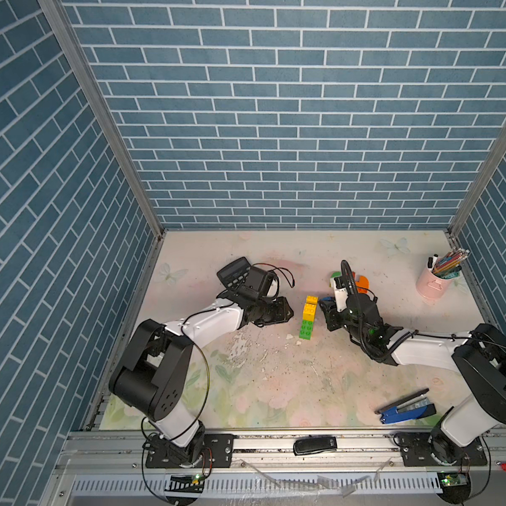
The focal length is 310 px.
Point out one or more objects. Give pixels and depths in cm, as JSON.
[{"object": "black usb dongle", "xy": [310, 444], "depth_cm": 73.3}, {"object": "coloured pencils bundle", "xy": [447, 266], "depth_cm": 97.0}, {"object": "pink pencil cup", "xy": [432, 286], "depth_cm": 98.3}, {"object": "black desk calculator", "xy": [226, 276], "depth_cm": 105.8}, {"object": "blue black stapler", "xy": [407, 409], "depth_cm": 80.1}]
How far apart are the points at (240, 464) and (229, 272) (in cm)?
55.9
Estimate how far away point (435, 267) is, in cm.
100.8
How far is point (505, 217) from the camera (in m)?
0.98
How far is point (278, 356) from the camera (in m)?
0.91
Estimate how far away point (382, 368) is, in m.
0.89
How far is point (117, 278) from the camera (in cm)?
98.7
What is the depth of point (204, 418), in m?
0.80
